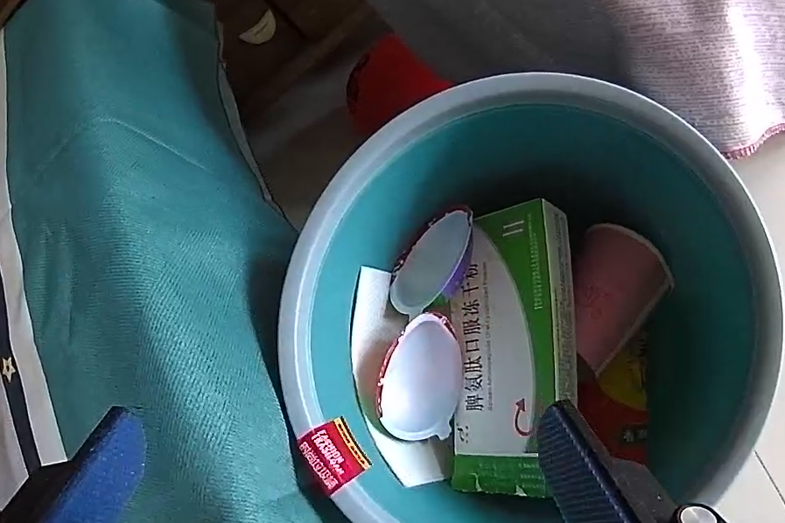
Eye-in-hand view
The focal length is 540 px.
Prompt: In which direction, rightward or leftward from the camera, would a sideways sweep of the white cup lid @ (x=424, y=373) bring it into contact with the pink paper cup?
1) rightward 2) leftward
Response: 1) rightward

Prompt: If a zoomed-in crop is centered on the pink paper cup and I want it on the grey lid @ (x=433, y=264) instead, which way do I slide the crop, right or left?
1) right 2) left
Response: 2) left

Prompt: If this image loads line by line from the top down, which of the pink paper cup or the white cup lid @ (x=424, y=373) appears on screen first?
1) the pink paper cup 2) the white cup lid
Response: 1) the pink paper cup

